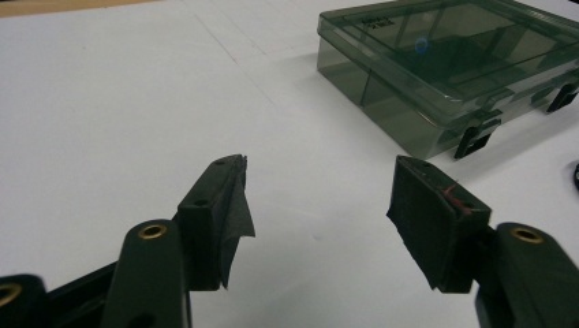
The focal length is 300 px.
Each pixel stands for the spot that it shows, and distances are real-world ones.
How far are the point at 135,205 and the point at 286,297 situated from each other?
0.301ft

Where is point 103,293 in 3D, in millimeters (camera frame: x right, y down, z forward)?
(-40, 28, 63)

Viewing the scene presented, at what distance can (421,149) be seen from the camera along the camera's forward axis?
0.190m

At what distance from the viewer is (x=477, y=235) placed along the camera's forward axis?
0.069 m

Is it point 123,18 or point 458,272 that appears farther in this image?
point 123,18

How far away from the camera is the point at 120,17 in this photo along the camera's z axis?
30.2cm

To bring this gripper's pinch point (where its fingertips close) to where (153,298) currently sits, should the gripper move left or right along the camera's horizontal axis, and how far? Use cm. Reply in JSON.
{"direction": "left", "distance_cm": 3.2}

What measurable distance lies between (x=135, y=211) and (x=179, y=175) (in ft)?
0.100

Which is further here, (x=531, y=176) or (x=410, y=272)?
(x=531, y=176)

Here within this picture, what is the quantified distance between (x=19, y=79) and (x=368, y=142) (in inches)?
10.24

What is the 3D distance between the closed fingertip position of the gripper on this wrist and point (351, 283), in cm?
5.8

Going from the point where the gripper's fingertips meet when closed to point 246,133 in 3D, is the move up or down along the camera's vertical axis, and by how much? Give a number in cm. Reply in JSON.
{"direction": "up", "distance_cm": 2.9}

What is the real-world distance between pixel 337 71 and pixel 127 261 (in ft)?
0.698

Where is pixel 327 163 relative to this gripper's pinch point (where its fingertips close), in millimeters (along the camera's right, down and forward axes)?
(14, -8, 76)

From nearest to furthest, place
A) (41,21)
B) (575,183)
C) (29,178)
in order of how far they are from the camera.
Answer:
1. (29,178)
2. (575,183)
3. (41,21)

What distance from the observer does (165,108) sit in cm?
21.1

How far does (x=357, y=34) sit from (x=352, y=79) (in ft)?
0.103

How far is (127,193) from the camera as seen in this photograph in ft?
0.530

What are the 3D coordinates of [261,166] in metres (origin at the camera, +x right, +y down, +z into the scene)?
(-0.017, 0.001, 0.183)

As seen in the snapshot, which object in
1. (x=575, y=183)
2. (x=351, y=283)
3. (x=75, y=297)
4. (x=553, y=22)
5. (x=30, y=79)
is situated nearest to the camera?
(x=75, y=297)

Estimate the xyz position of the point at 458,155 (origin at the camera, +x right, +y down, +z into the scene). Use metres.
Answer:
(0.111, -0.006, 0.194)

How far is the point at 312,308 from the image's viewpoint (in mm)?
130

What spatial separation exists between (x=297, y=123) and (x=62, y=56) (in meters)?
0.206

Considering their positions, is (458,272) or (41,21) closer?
(458,272)

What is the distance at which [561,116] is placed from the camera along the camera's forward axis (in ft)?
0.806

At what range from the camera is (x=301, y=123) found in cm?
21.3

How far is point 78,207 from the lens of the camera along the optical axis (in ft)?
0.502
